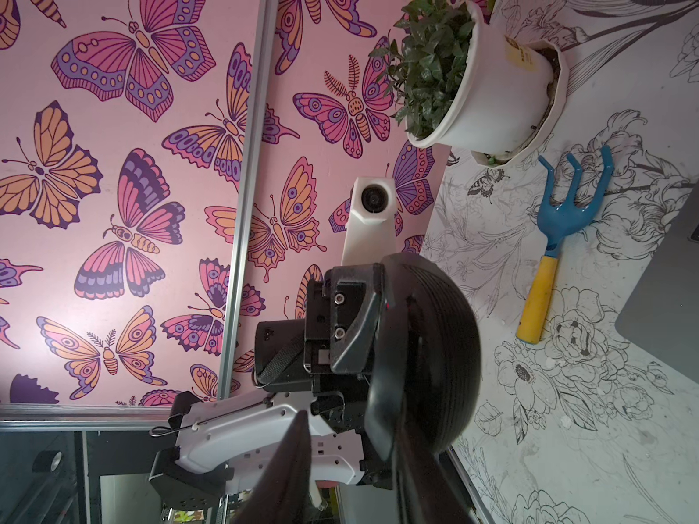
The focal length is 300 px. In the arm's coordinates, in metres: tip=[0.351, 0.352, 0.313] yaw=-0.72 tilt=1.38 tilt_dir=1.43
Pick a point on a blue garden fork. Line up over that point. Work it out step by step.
Blue garden fork: pixel (561, 220)
Spot straight below the gripper: (368, 426)
Error right in the image ≈ -0.086 m (as if seen from straight overhead; perspective puts the point's pixel right of the landing spot)
Error up in the image ≈ 0.208 m
Image right, in the arm's axes = (cos(yaw), sin(yaw)) = (cos(-0.72), sin(-0.72)) = (0.752, -0.659)
Image up, in the arm's axes = (-sin(yaw), cos(yaw)) = (0.659, 0.752)
Move = error right × image right + error up × image up = -0.086 × (0.752, -0.659) + 0.208 × (0.659, 0.752) = (0.072, 0.213) m
New position = tip + move = (0.351, 0.352) + (0.072, 0.213) = (0.423, 0.565) m
Length of the move = √(0.072² + 0.213²) = 0.225 m
Lined up before moving (within 0.02 m)? 0.225 ≥ 0.02, so no
